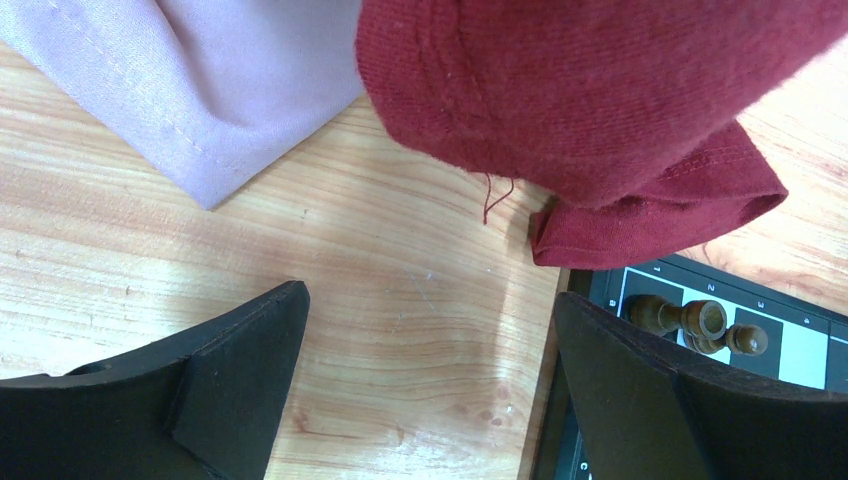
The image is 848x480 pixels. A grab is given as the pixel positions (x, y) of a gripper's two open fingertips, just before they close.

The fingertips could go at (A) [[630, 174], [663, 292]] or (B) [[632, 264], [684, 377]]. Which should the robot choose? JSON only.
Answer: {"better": "B", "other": "finger_hits_object"}

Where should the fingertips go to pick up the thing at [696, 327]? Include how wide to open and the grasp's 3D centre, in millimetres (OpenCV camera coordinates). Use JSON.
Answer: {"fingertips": [[649, 255], [673, 382]], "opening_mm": 50, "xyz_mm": [91, 29, 170]}

